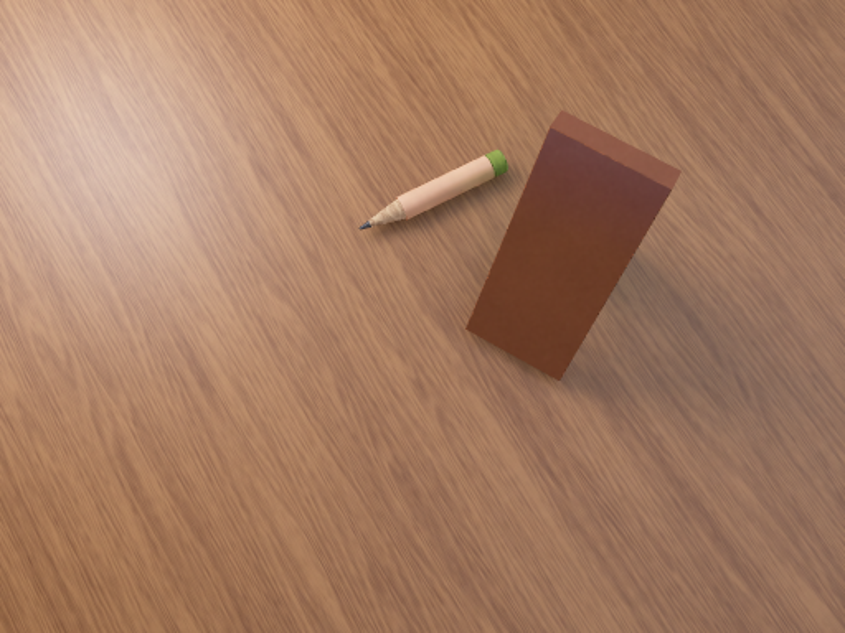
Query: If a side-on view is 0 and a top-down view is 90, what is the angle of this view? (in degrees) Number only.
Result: 74
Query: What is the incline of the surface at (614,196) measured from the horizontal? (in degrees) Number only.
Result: 65
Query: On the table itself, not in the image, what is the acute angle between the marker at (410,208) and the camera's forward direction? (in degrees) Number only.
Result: 62
